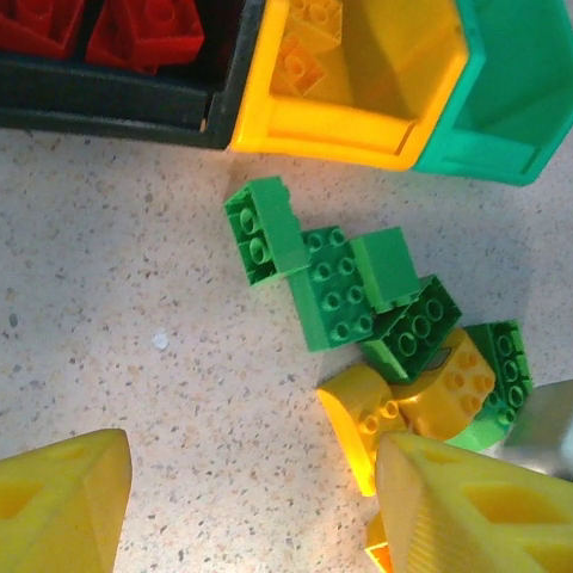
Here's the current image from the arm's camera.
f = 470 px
Sharing only one half of the picture, left or right, which half would mostly show the green container at <523, 90>?
Answer: Right
To hold on to the green container at <523, 90> for as long as possible while panning, which way should the camera go, left or right?
Answer: Right
If sunlight bounced off a mirror at the green lego at <265, 226> and landed on the yellow lego at <356, 399>, which way in the frame would the reflected light travel, left or right?
Answer: Right
Suppose the green lego at <265, 226> gets towed away from the yellow lego at <356, 399>. Which side of the green lego at <265, 226> is at the front, left or right?
Answer: Left
